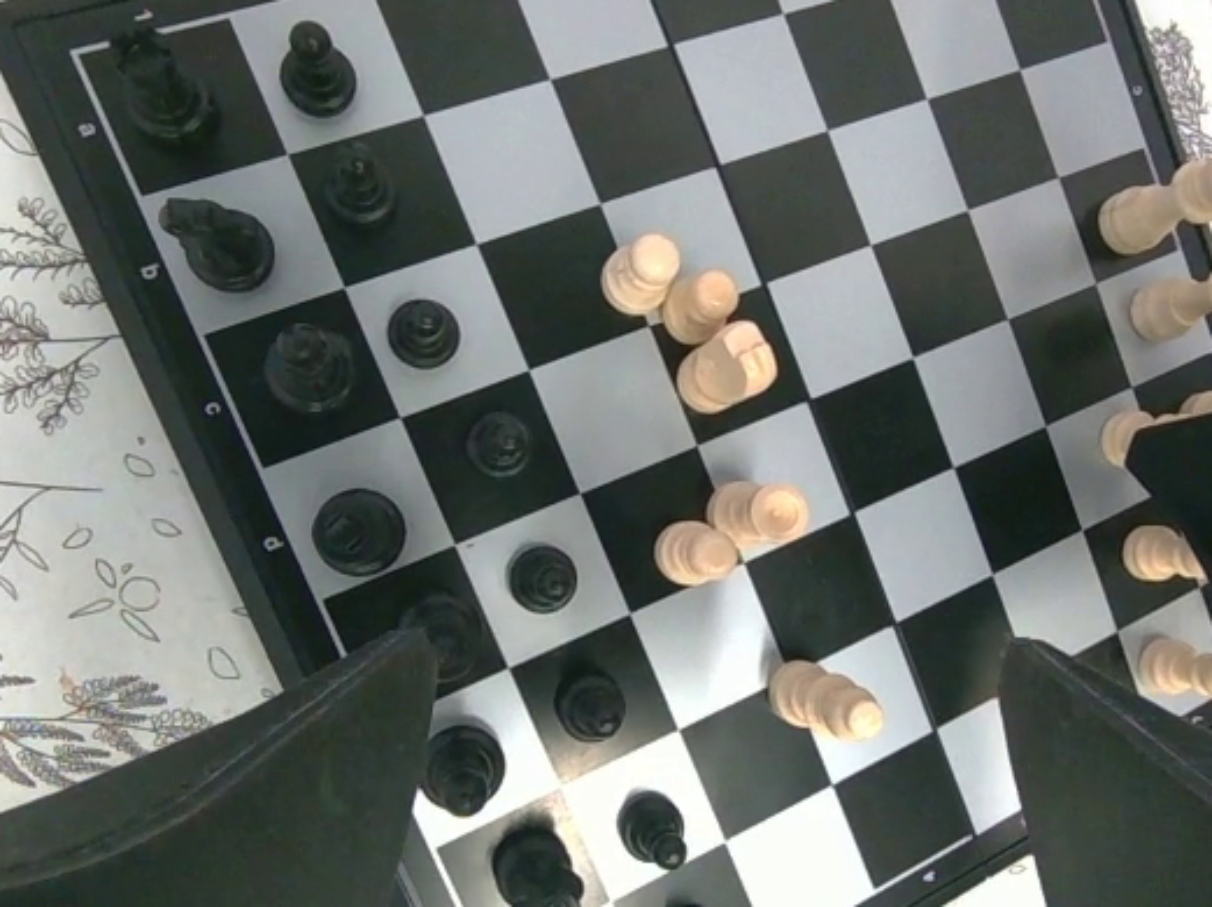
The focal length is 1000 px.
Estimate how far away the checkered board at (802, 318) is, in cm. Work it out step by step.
Actual size ≈ 27.4 cm
Opposite edges: (238, 578), (1166, 152)
Size in the image = sqrt((1166 - 238)^2 + (578 - 152)^2) = 1021 px
Depth = focal length * actual size / size in the image = 1000 * 27.4 / 1021 = 26.8 cm
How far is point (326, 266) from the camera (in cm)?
22.4
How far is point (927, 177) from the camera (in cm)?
26.8
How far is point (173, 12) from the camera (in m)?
0.215
